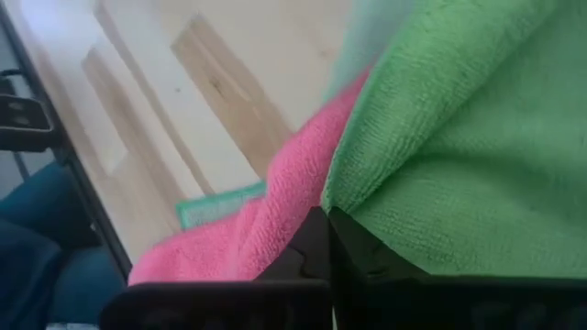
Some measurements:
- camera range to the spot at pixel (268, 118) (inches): 7.9
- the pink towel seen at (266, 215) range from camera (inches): 5.5
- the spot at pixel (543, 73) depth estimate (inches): 5.1
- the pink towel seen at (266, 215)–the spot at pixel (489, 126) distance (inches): 4.3
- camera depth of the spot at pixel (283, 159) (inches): 5.6
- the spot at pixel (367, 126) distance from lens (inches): 4.7
